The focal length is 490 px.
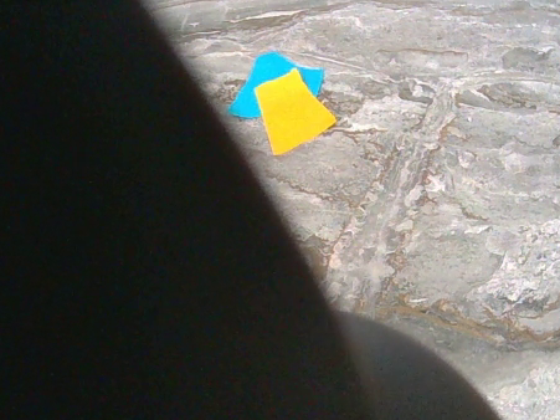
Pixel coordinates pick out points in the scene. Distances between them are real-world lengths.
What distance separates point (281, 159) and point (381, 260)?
107 mm

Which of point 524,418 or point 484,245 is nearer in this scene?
point 524,418

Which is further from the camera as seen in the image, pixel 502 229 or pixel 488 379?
pixel 502 229

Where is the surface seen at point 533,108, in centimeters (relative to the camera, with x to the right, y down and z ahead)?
(17.2, -6.9, 32.6)

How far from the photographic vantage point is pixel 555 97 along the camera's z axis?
32.6cm

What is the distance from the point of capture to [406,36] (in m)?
0.39

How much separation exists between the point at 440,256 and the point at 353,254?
2.05 inches

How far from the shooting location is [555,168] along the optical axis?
30.0 cm

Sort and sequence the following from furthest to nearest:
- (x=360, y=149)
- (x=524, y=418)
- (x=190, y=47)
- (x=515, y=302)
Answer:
(x=190, y=47), (x=360, y=149), (x=515, y=302), (x=524, y=418)

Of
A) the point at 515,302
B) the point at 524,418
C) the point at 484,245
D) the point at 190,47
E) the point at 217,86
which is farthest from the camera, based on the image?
the point at 190,47

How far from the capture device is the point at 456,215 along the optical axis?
0.981 ft

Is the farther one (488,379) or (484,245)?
(484,245)

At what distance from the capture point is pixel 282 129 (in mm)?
365

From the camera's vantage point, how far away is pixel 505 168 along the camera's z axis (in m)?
0.31

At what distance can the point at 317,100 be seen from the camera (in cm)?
37.3

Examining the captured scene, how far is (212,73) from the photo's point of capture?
1.360ft

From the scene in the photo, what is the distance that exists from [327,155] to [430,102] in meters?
0.08

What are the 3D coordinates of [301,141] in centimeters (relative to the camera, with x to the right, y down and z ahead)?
(1.6, -5.0, 35.6)

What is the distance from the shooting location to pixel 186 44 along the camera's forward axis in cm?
44.2

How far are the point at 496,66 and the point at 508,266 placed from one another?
0.519 ft

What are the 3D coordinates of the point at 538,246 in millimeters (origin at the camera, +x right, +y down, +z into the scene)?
(151, 21, 278)

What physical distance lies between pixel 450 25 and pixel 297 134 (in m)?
0.15

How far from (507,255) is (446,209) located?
4.6 centimetres
